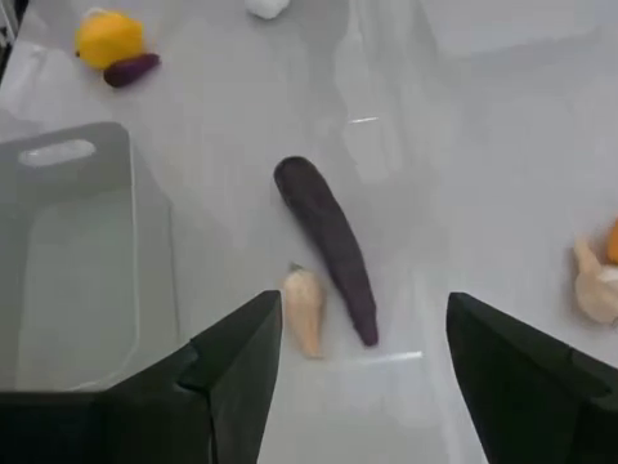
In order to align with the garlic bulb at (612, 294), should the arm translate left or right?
right

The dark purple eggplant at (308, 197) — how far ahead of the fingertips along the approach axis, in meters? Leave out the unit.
0.224

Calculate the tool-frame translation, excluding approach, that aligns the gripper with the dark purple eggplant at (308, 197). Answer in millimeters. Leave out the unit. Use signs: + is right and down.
-27, 33

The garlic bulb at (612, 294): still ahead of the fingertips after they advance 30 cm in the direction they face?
No.

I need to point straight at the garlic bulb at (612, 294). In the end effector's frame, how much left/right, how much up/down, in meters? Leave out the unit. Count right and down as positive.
0.182, 0.081

